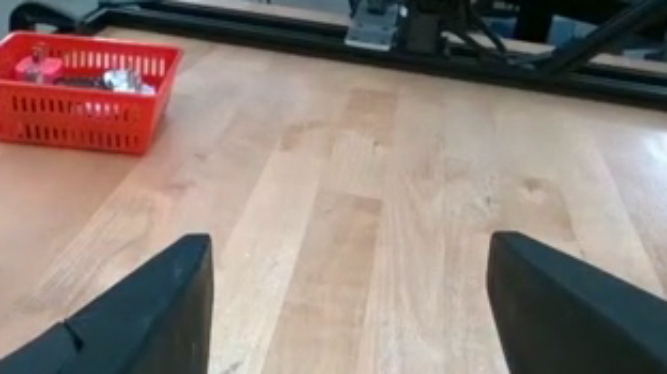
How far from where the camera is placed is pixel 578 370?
0.274 ft

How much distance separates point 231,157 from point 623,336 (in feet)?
1.64

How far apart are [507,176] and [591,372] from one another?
1.710 ft

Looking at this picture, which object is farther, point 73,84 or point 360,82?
point 360,82

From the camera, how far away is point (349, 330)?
15.86 inches

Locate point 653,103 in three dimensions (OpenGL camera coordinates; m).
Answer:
(0.339, 0.090, -0.758)

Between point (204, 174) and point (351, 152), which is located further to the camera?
point (351, 152)

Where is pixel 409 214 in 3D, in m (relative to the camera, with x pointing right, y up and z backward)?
(0.054, -0.019, -0.516)

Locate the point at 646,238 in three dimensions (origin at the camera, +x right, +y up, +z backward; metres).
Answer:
(0.228, -0.036, -0.526)

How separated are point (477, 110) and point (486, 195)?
0.556 ft

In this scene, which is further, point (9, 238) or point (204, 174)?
point (204, 174)

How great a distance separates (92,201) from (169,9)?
16.58 inches

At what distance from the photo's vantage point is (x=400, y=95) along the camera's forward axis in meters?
0.71

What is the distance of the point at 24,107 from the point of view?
51.0 cm

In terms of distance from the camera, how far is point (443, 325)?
0.41 m

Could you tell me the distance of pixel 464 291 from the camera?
0.45 meters

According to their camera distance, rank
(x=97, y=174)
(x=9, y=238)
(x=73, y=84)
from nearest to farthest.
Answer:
1. (x=9, y=238)
2. (x=97, y=174)
3. (x=73, y=84)

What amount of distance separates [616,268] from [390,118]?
0.826 feet

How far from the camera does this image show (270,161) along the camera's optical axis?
1.846ft

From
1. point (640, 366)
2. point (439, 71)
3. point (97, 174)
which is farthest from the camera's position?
point (439, 71)

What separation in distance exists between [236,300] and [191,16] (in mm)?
506

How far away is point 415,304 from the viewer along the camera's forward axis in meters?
0.43

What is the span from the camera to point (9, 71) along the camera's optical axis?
0.56m
